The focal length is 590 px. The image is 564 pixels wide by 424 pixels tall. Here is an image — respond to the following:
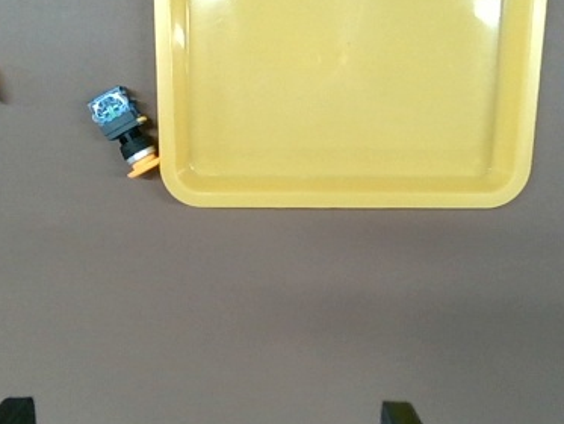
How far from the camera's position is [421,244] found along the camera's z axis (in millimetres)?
578

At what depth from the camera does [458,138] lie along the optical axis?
555 mm

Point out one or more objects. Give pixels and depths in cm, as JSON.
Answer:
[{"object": "yellow tray", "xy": [167, 49], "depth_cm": 50.3}]

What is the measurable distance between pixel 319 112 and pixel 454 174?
14.1 cm

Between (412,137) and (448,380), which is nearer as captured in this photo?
(412,137)

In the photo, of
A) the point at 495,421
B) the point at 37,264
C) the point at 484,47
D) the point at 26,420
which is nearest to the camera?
the point at 26,420

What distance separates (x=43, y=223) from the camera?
0.568 meters

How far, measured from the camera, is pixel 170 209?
0.567 metres

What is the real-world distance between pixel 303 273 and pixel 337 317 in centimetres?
5.8

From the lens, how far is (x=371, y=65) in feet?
1.764

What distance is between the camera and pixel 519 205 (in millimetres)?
571

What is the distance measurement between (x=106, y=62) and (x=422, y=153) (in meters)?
0.308

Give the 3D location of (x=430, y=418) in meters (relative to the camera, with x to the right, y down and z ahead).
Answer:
(0.155, 0.216, 0.623)

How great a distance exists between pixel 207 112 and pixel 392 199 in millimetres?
189

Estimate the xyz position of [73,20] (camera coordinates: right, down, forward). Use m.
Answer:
(-0.192, -0.176, 0.524)

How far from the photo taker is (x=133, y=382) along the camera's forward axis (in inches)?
23.98

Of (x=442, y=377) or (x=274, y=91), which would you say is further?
(x=442, y=377)

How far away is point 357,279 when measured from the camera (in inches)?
23.04
